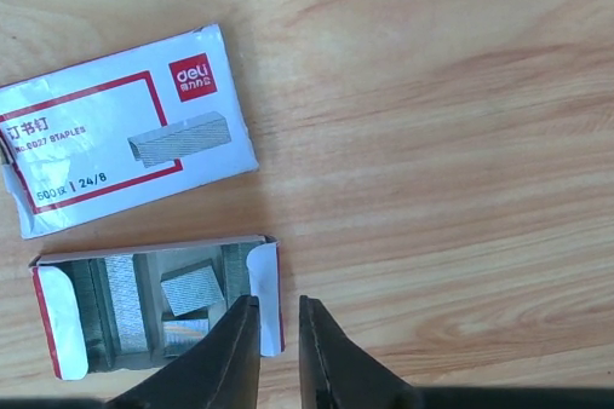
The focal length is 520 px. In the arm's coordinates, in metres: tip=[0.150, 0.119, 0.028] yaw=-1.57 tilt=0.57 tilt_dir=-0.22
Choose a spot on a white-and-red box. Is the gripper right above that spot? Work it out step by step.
White-and-red box: at (116, 132)
Spot straight below the gripper: (254, 287)
Gap right in the picture: about -0.036 m
Gap up in the picture: about 0.051 m
Picture right, in the arm's axes = (cos(yaw), sin(yaw)) = (cos(-1.57), sin(-1.57)) = (0.001, -1.000)
Picture up, in the arm's axes = (-sin(yaw), cos(yaw)) = (1.000, 0.001)
Move = gap right * picture right + gap up * picture up = -0.036 * (0.001, -1.000) + 0.051 * (1.000, 0.001) = (0.051, 0.036) m
Target = tip + move = (0.150, 0.119) + (0.051, 0.036) = (0.201, 0.155) m
Distance to move = sqrt(0.051^2 + 0.036^2) = 0.062 m
Lined up (within 0.02 m)? 0.062 >= 0.02, so no
